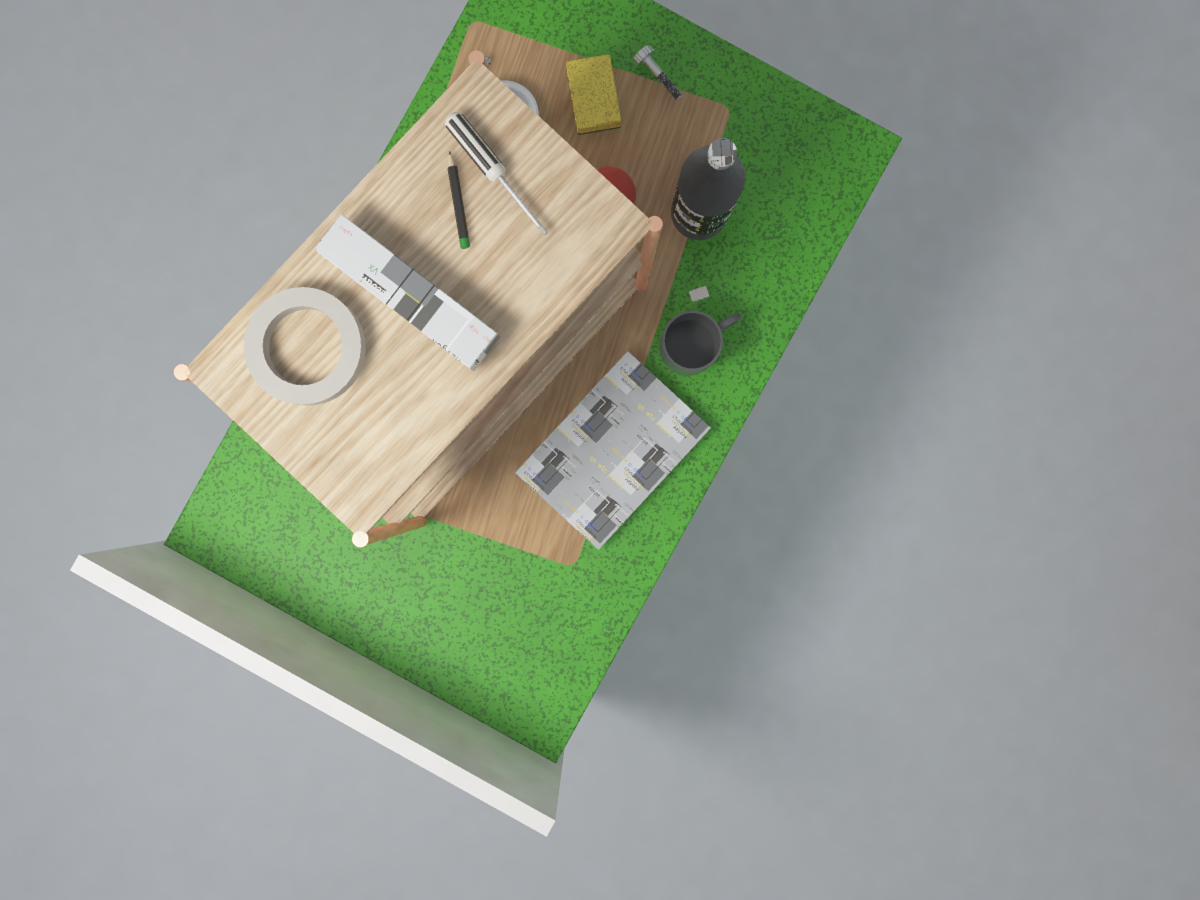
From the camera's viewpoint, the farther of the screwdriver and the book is the book.
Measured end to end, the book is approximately 0.21 m.
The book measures 0.14 m across.
